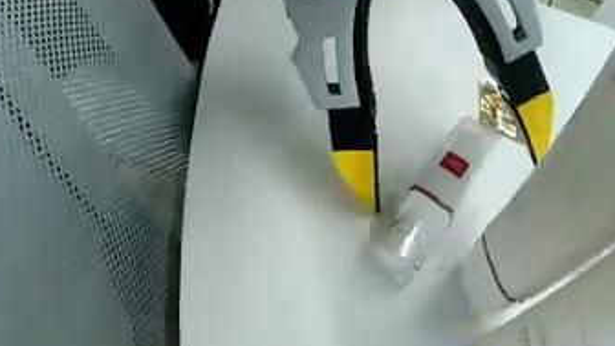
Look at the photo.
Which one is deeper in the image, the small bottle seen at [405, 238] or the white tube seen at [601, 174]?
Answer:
small bottle
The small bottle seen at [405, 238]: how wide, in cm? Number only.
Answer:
2.6
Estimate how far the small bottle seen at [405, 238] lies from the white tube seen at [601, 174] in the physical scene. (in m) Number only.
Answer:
0.101
